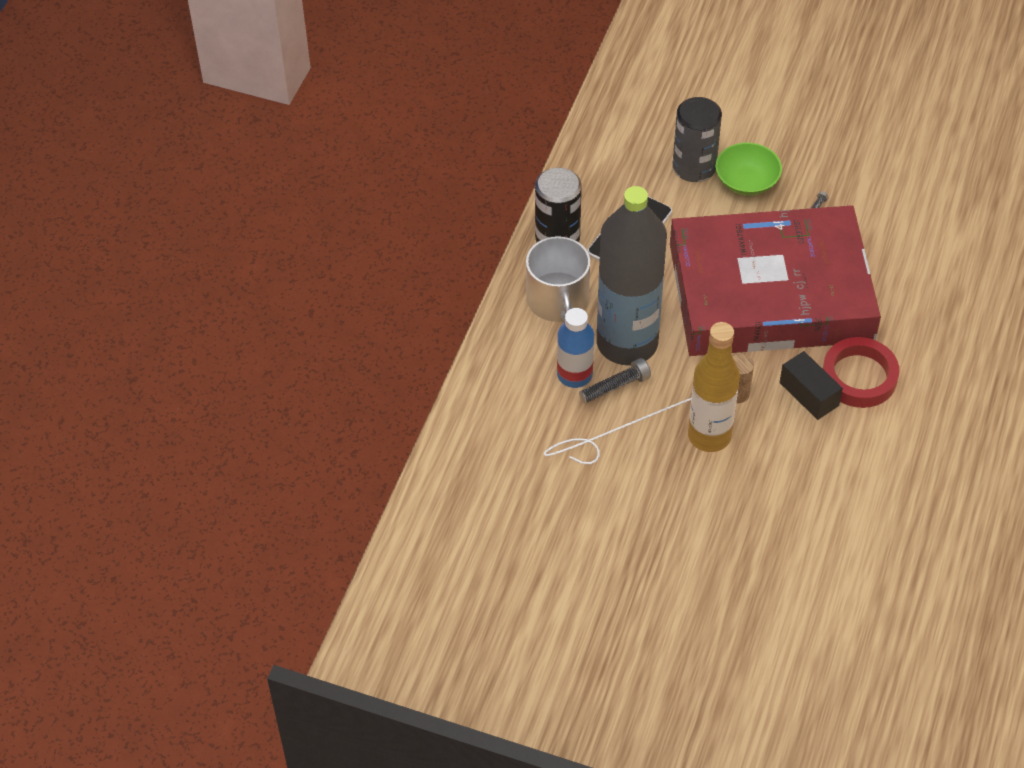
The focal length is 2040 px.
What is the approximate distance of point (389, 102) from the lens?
4.40 m

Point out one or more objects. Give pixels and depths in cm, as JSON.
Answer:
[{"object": "block", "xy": [810, 385], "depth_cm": 278.7}, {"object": "bottle", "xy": [630, 280], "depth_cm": 271.1}]

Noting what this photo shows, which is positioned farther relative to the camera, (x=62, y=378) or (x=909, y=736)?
(x=62, y=378)

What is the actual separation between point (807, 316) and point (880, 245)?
0.23m

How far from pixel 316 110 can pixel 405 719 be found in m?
2.22

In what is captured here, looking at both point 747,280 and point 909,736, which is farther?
point 747,280

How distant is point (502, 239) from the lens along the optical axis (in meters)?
4.17

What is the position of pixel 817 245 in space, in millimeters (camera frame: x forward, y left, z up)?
(2912, -435, 197)

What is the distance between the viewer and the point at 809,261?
289.5 cm

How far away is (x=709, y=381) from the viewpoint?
2.66m

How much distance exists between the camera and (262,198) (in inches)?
166.93

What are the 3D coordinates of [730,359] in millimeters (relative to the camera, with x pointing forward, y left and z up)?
(2644, -283, 32)

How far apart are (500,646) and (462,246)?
5.489 ft

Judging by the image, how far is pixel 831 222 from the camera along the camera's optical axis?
2.94m

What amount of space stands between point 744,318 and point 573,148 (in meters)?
0.44

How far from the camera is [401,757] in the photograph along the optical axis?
98.48 inches

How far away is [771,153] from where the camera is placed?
3056mm

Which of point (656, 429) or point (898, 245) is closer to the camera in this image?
point (656, 429)
